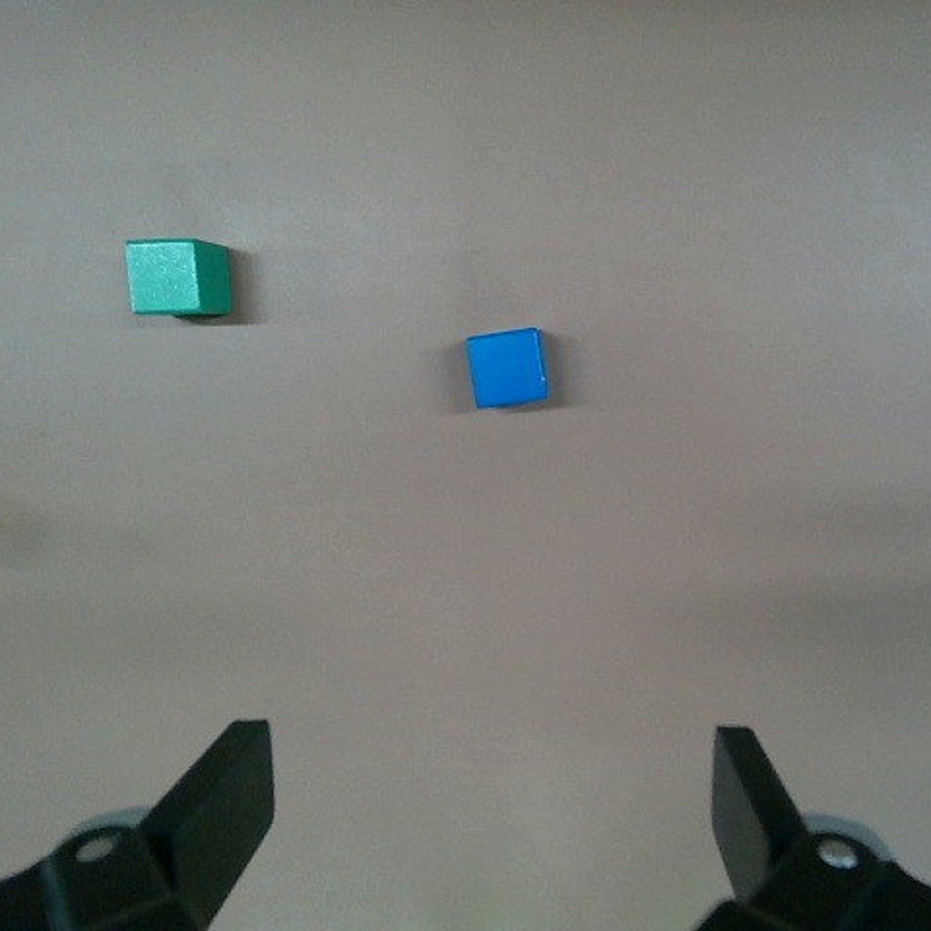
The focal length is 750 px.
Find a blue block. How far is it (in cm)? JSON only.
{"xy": [505, 367], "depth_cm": 51.7}
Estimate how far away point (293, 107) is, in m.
0.54
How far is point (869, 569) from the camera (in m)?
0.58
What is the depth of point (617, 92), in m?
0.53
